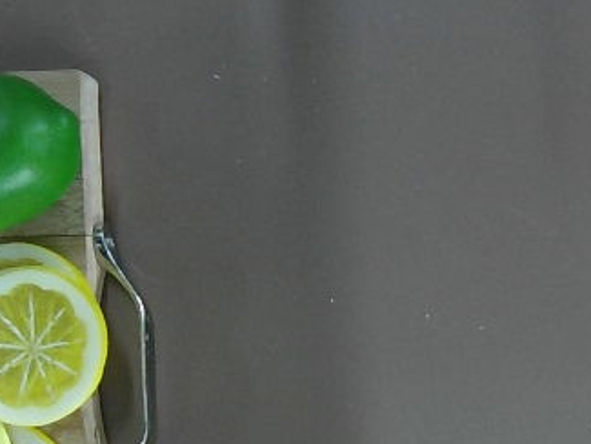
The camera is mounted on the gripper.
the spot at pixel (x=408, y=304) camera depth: 33.6 centimetres
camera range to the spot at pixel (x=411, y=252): 33.7 centimetres
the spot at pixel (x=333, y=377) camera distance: 33.9 centimetres
